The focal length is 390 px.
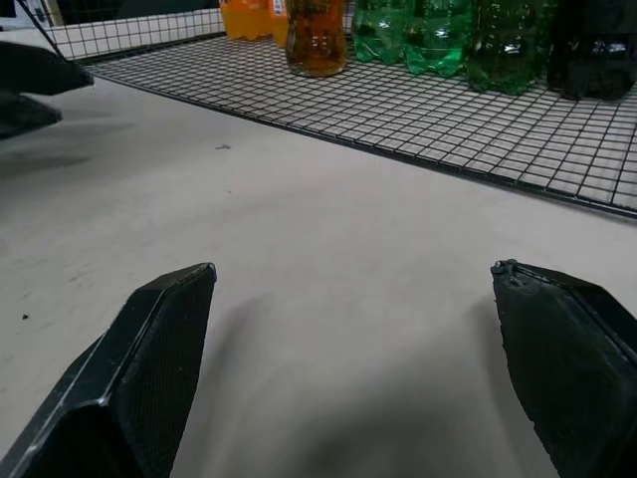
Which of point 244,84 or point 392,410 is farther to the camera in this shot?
point 244,84

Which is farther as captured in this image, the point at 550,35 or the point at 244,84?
the point at 244,84

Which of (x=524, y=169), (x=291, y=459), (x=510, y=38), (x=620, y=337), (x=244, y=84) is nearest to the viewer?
(x=620, y=337)

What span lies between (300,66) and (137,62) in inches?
8.42

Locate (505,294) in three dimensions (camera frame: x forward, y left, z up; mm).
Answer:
(91, -45, -13)

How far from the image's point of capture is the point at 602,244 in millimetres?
147

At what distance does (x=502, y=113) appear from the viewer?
265mm

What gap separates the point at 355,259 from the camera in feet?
0.487

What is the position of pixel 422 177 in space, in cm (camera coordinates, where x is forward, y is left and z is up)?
(19.6, -5.5, 3.0)

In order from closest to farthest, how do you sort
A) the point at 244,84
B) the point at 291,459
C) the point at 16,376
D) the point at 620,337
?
the point at 620,337 → the point at 291,459 → the point at 16,376 → the point at 244,84

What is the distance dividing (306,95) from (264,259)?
8.29 inches

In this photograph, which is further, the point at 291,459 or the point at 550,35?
the point at 550,35

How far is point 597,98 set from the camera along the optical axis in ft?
0.921

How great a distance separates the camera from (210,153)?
0.767 ft

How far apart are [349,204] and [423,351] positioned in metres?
0.083

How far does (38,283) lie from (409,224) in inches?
5.77

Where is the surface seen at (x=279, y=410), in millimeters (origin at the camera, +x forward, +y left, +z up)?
(103, 9, -45)

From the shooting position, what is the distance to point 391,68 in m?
0.370

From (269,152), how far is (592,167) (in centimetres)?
17.0

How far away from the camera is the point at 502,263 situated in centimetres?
9.5

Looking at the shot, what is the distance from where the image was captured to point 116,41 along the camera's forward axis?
500 millimetres

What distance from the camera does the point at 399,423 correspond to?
98 millimetres

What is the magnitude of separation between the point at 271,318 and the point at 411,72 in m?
0.306
